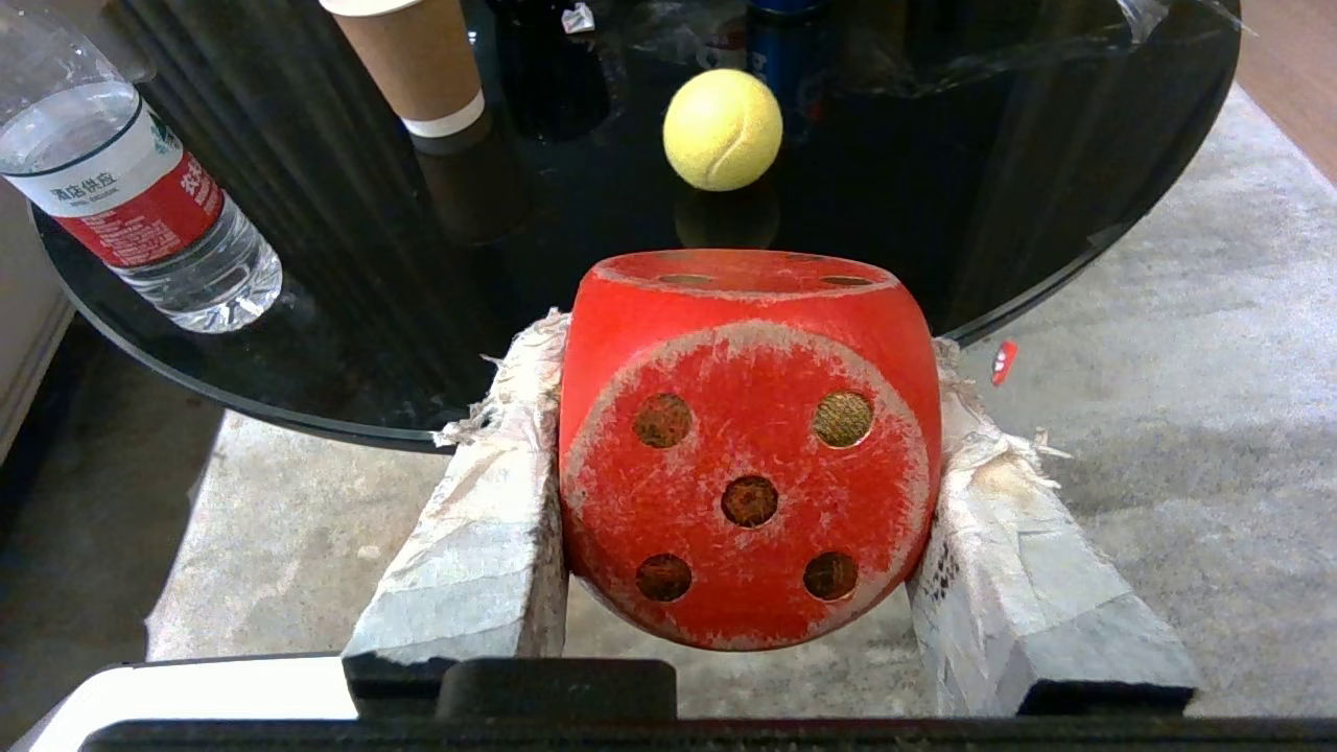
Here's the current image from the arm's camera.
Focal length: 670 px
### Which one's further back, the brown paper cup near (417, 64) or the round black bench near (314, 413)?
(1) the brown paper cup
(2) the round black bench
(1) the brown paper cup

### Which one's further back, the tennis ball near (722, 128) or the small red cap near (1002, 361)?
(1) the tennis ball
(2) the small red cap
(2) the small red cap

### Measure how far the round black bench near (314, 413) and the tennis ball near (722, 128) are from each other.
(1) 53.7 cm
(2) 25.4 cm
(2) 25.4 cm

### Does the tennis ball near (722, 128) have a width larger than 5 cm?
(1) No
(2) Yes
(2) Yes

